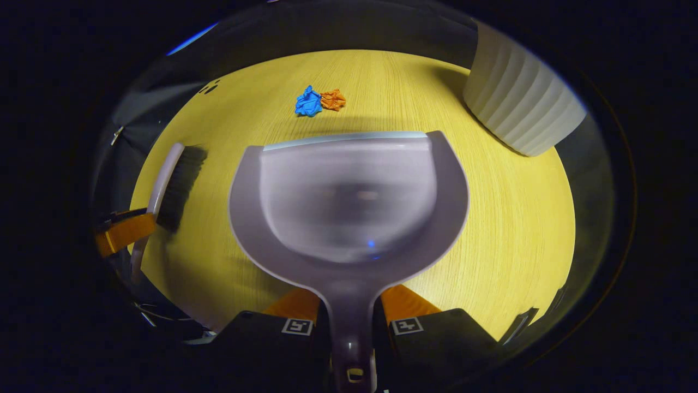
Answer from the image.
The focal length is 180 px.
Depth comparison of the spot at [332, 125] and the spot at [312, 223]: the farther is the spot at [332, 125].
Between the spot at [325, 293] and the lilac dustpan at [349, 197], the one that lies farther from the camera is the lilac dustpan at [349, 197].
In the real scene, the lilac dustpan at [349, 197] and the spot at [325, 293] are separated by four inches, point to point.
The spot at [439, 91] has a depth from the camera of eight inches.
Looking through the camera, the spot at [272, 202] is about six inches away.
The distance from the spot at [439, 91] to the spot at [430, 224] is ten inches.
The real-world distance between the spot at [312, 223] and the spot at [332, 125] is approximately five inches.
